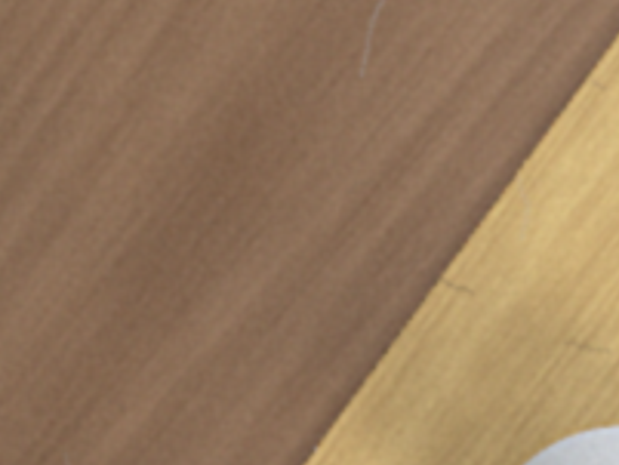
**Question:** In this picture, how far from the camera is pixel (392, 272)?
**Answer:** 219 mm

**Question:** If I'm looking through this camera, how far away is pixel (173, 87)?
**Answer:** 201 mm

**Question:** How far away does pixel (531, 217) sit from the point where this was shot?
**Answer:** 216 mm

**Question:** Estimate the camera's range to pixel (577, 241).
**Answer:** 219 mm

**Question:** How far is pixel (531, 217) away from pixel (392, 272)?
**Answer:** 29 mm

